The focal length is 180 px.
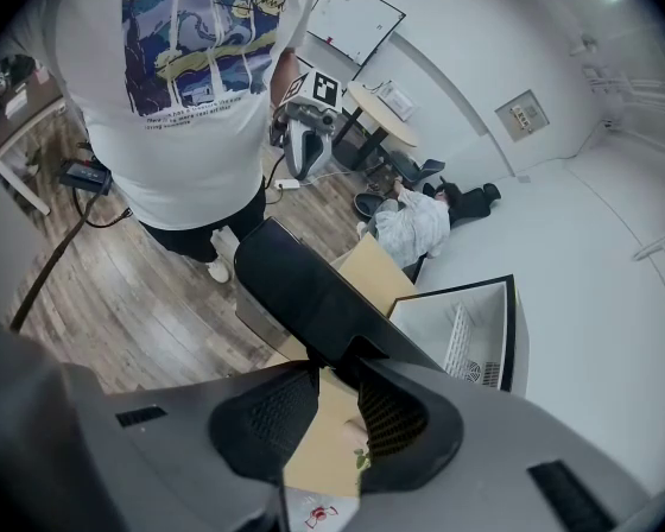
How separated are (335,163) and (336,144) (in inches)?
12.84

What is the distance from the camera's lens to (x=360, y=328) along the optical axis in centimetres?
10.7

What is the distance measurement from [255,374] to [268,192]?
1.600 meters

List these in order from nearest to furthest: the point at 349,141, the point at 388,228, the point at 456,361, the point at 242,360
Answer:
the point at 456,361 < the point at 242,360 < the point at 388,228 < the point at 349,141

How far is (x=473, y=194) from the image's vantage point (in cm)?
188.4

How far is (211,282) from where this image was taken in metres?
1.067

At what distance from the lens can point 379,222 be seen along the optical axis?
4.854ft

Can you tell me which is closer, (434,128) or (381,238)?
(381,238)

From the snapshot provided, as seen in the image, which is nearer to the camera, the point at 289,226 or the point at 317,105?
the point at 317,105

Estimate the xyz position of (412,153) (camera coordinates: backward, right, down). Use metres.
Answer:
(-2.231, 1.143, -1.626)

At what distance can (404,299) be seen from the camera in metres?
0.710

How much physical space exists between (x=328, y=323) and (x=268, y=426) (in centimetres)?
6.3

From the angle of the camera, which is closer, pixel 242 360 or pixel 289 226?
pixel 242 360

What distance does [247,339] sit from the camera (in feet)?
3.574

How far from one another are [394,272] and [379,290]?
0.148m

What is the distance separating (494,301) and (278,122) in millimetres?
714

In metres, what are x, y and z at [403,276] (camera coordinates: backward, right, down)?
(-0.868, 0.355, 0.050)

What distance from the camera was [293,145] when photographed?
260mm

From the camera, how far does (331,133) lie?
0.306 meters

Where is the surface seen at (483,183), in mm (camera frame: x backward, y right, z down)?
(-1879, 2039, -1132)

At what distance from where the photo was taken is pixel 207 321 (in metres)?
0.994

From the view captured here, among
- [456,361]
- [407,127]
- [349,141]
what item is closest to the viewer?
[456,361]

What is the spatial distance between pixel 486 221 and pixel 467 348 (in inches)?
77.77
